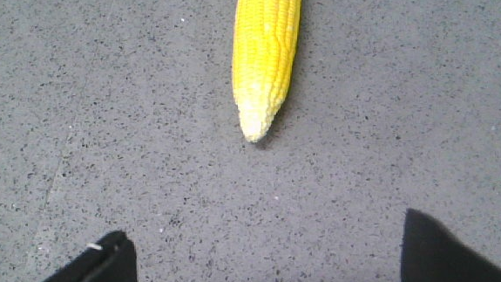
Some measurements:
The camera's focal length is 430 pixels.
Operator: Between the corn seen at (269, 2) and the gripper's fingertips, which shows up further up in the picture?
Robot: the corn seen at (269, 2)
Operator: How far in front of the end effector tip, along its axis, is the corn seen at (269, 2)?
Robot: 24.3 cm
